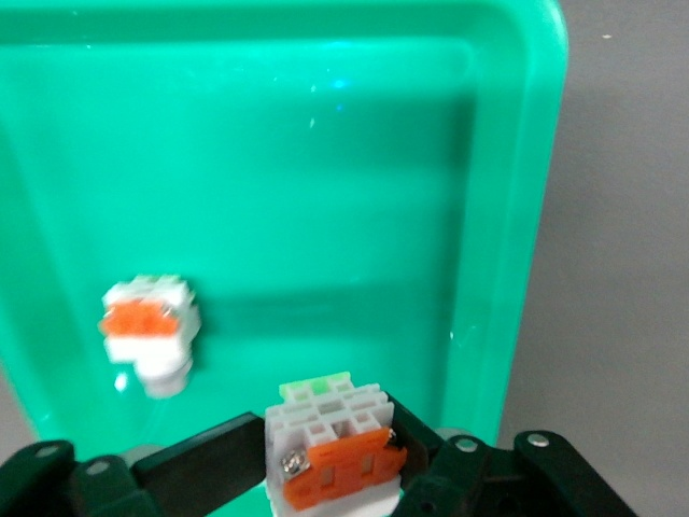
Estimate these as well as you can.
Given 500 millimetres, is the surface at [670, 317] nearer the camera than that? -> yes
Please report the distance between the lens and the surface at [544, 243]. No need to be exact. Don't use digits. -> two hundred sixteen millimetres
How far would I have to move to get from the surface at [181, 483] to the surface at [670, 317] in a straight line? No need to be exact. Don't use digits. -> two hundred sixty-four millimetres
